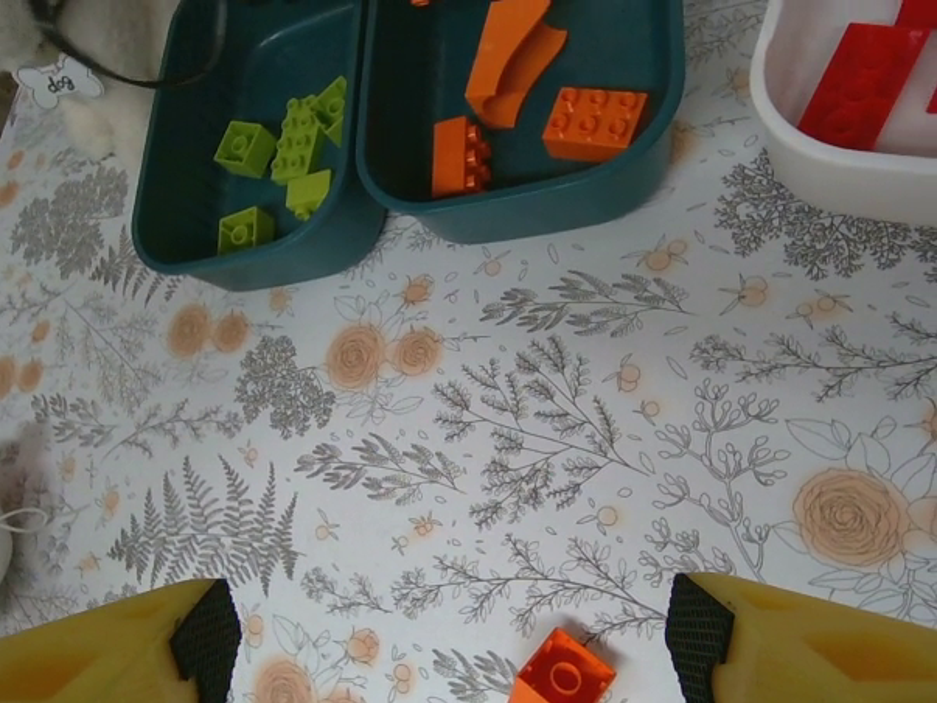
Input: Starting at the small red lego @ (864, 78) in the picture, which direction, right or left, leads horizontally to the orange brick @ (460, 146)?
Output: Left
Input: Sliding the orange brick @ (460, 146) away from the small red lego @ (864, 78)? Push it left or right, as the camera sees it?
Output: Left
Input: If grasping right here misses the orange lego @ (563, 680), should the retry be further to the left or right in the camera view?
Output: Right
